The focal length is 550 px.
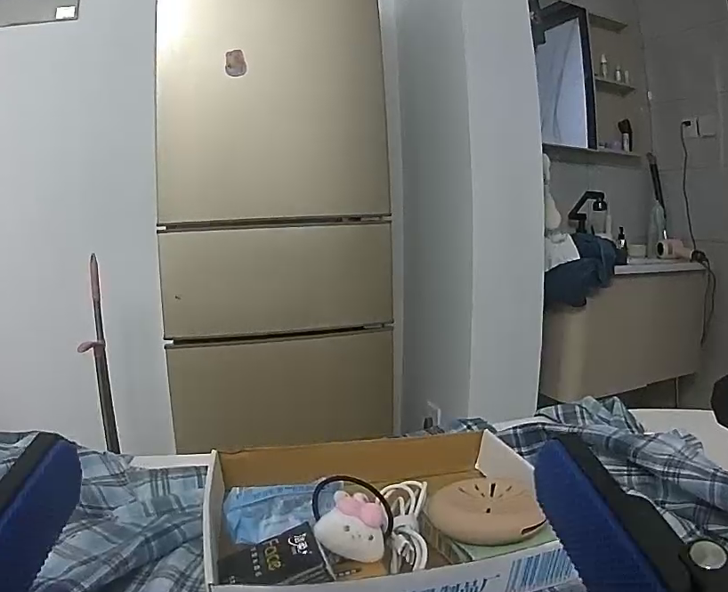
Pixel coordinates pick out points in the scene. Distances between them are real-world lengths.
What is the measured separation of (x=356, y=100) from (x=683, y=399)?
189.0 cm

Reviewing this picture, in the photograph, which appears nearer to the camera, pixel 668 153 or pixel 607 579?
pixel 607 579

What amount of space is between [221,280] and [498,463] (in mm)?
844

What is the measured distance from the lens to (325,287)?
1230 millimetres

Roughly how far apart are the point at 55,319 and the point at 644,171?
2.363 metres

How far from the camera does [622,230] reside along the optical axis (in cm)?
212.0

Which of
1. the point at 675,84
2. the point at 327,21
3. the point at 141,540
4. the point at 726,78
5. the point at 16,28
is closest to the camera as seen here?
the point at 141,540

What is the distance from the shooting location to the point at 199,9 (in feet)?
3.468

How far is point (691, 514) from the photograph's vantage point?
0.352 m

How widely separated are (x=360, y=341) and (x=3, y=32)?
147.4cm

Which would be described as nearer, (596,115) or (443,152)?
(443,152)

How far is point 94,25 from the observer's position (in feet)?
4.648

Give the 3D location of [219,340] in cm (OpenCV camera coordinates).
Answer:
(-31.6, 9.9, 116.9)

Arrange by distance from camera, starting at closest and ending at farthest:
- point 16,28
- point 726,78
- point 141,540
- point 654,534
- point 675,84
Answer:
point 654,534 < point 141,540 < point 16,28 < point 726,78 < point 675,84

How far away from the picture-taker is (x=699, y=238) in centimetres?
195.1

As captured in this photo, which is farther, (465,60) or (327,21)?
(465,60)

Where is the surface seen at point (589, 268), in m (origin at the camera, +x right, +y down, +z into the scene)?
(0.655, -0.075, 1.491)

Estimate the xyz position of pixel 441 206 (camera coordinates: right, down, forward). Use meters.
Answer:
(0.230, -0.258, 1.577)

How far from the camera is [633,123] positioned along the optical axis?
2.094 metres

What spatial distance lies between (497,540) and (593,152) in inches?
80.08

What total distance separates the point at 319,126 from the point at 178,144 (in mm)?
314

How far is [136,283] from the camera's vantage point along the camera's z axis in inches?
61.81

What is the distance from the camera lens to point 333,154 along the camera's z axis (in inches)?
47.17
